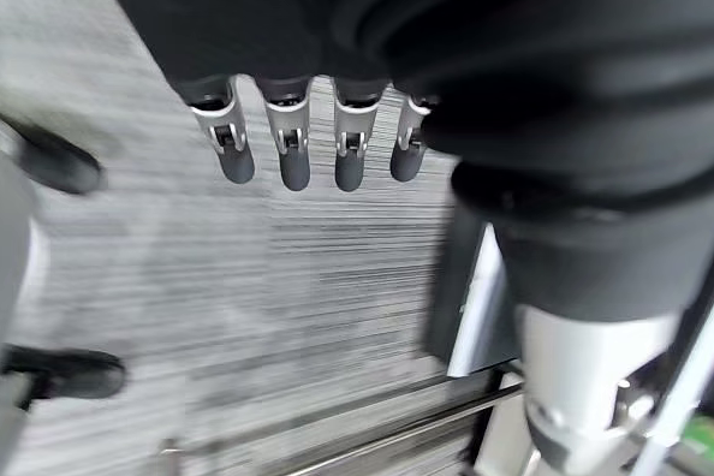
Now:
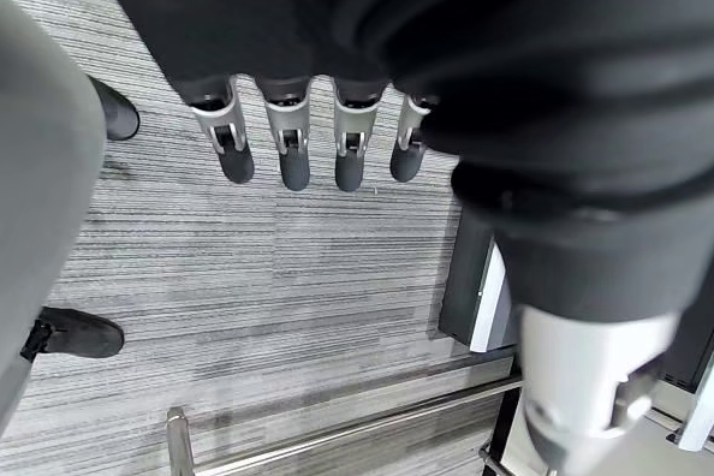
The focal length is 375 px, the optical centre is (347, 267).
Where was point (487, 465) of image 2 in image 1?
[462, 471]
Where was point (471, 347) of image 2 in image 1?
[451, 372]
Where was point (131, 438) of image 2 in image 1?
[125, 469]
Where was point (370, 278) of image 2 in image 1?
[357, 308]
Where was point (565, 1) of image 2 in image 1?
on the gripper
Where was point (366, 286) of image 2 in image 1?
[353, 316]
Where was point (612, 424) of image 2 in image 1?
on the gripper
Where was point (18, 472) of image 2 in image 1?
out of view
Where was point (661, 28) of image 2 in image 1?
on the gripper
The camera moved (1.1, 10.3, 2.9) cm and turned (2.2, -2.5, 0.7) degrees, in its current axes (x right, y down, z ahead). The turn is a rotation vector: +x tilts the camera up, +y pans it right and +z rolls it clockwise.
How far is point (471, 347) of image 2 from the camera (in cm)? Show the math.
In image 1: (451, 372)
Lens distortion: small
With the camera's turn undone = (451, 372) rotated by (-2.2, 2.5, -0.7) degrees = (472, 388)
Shift in y = 388 - 347 = 41 px
Pixels from centre = 388 - 267 = 121 px
Depth = (focal length * move down - pixels from centre * move ahead) / shift = (375 * 10.3 - 121 * 2.9) / 41 = (3862.5 - 350.9) / 41 = 3511.6 / 41 = 85.6 cm
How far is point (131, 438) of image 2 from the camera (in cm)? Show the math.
In image 1: (125, 469)
Lens distortion: small
With the camera's turn undone = (125, 469) rotated by (-2.2, 2.5, -0.7) degrees = (145, 485)
Shift in y = 485 - 438 = 47 px
Pixels from centre = 485 - 267 = 218 px
Depth = (focal length * move down - pixels from centre * move ahead) / shift = (375 * 10.3 - 218 * 2.9) / 47 = (3862.5 - 632.2) / 47 = 3230.3 / 47 = 68.7 cm
